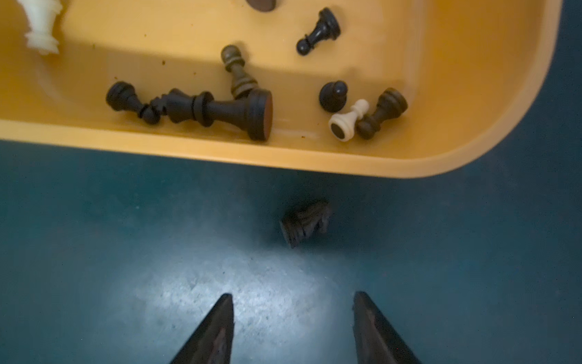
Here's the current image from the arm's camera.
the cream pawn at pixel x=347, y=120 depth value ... 5.1 in
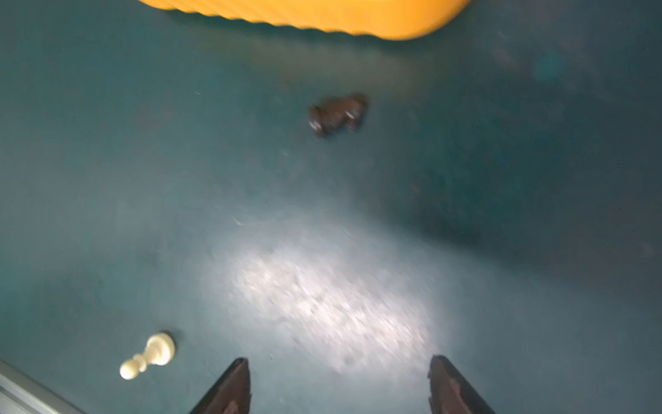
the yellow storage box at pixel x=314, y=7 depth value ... 5.1 in
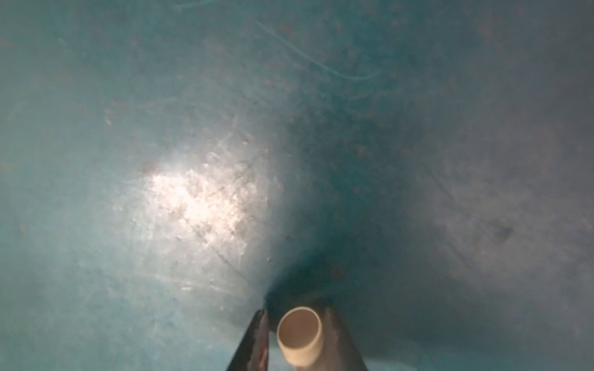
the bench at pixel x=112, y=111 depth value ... 3.2 in
